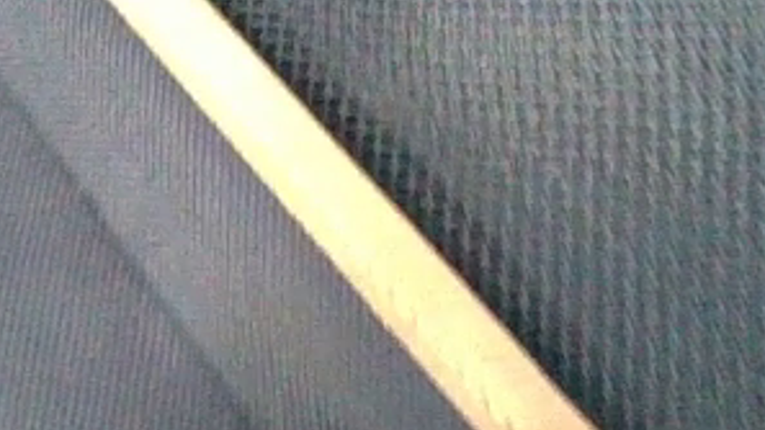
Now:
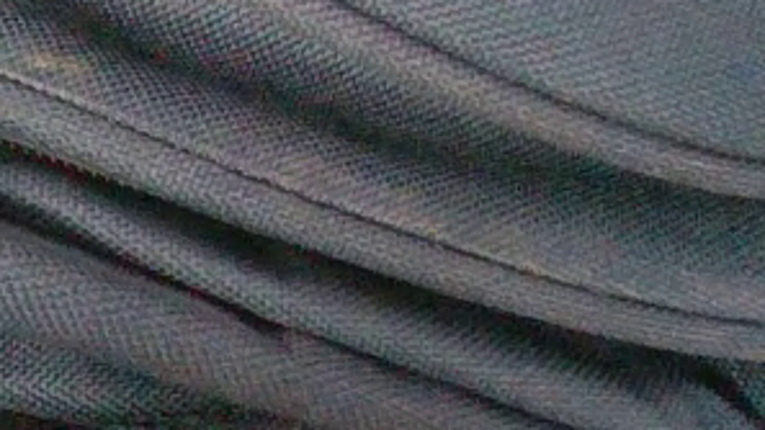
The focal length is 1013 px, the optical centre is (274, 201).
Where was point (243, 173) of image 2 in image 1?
out of view
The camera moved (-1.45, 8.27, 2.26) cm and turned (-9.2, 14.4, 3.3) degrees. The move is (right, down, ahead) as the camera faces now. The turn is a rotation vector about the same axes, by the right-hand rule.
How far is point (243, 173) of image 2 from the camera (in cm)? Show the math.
Same point in image 1: out of view, so can't triangulate
Depth by eye ≈ 10.1 cm
